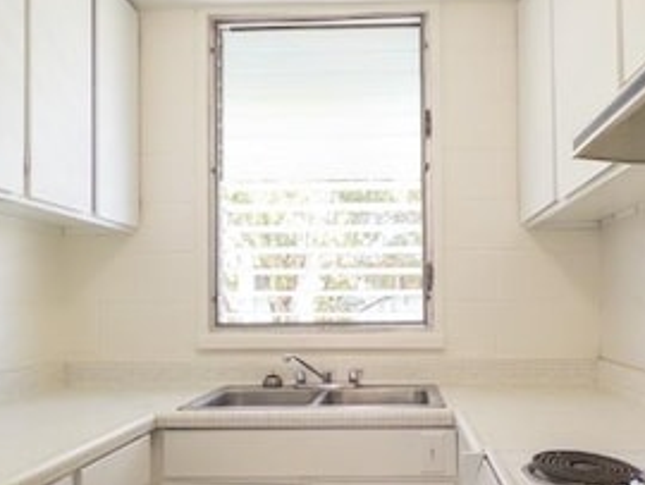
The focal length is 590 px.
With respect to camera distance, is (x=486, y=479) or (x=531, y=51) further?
(x=531, y=51)

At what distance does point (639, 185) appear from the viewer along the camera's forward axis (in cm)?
150

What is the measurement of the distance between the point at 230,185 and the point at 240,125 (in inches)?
9.7

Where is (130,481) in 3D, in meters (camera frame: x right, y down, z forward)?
(-0.52, 0.67, 1.65)

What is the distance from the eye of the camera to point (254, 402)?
2242 mm

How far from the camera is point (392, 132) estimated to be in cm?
243

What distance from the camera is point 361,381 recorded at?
2.24 meters

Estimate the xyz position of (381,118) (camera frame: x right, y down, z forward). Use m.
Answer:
(0.26, -0.49, 2.44)

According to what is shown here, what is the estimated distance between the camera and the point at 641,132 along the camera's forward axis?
45.7 inches

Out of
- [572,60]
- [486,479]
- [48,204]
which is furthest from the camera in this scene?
[48,204]

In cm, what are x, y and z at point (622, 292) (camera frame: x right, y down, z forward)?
(107, 18, 197)

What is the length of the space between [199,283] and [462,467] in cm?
135

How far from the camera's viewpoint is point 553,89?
174 cm

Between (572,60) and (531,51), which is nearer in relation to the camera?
(572,60)

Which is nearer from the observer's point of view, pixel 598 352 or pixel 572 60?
pixel 572 60

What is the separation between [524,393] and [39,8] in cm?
193

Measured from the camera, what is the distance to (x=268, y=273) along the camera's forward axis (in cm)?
243

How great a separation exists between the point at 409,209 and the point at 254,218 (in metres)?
0.63

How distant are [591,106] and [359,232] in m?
1.17

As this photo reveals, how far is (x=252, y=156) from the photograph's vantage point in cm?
249

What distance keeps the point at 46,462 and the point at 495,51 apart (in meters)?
2.07

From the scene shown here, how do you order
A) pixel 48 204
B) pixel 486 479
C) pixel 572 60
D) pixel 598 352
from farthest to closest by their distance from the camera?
pixel 598 352 → pixel 48 204 → pixel 572 60 → pixel 486 479

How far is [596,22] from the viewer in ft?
4.42
